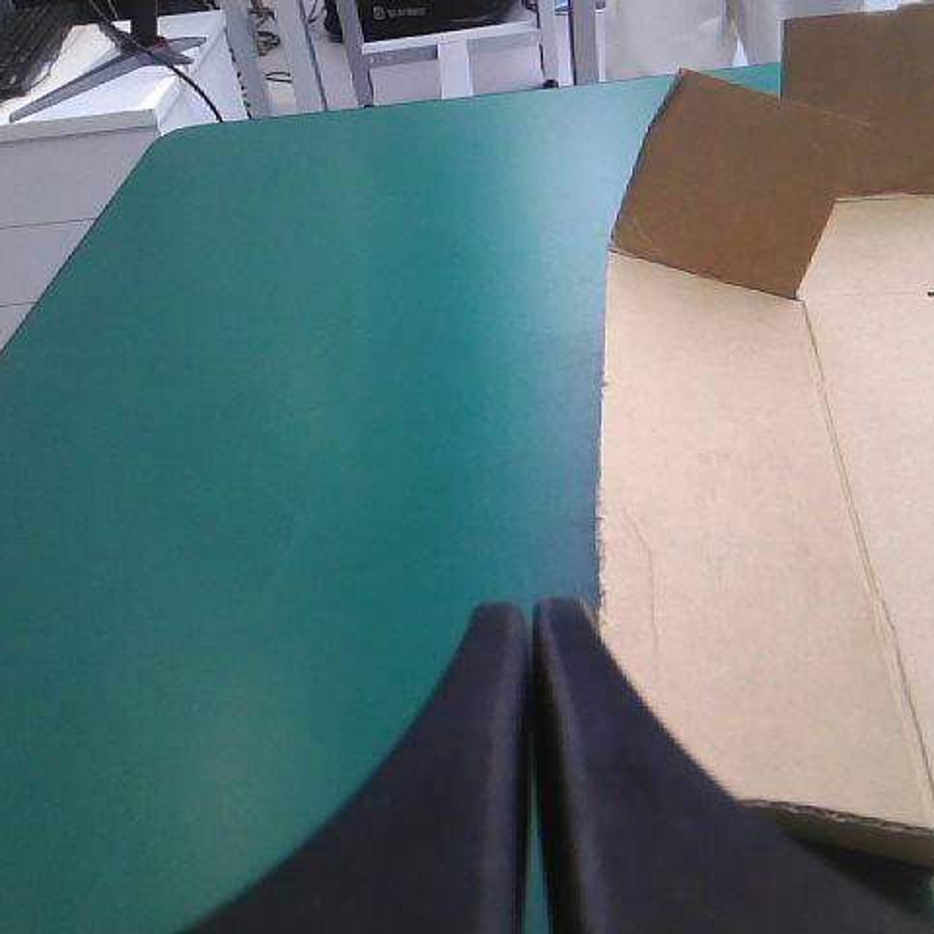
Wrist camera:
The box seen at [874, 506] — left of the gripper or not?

No

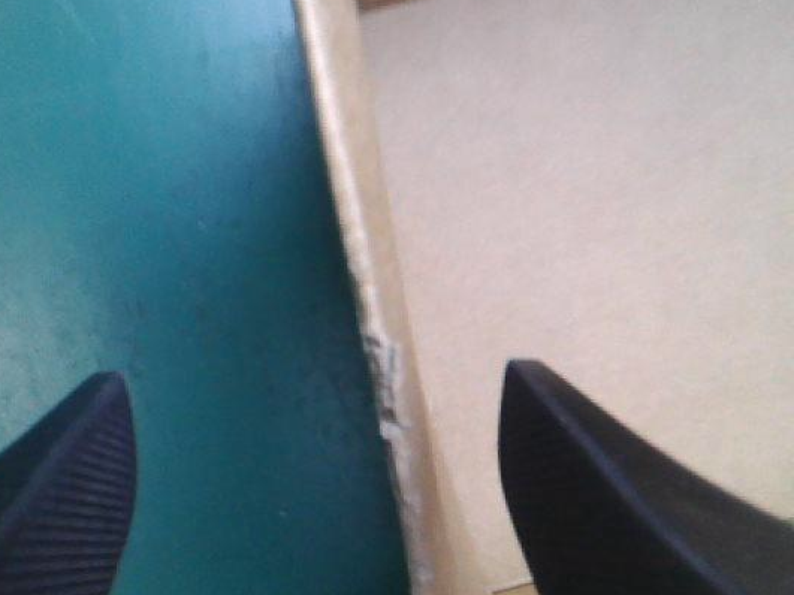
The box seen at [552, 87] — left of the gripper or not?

No

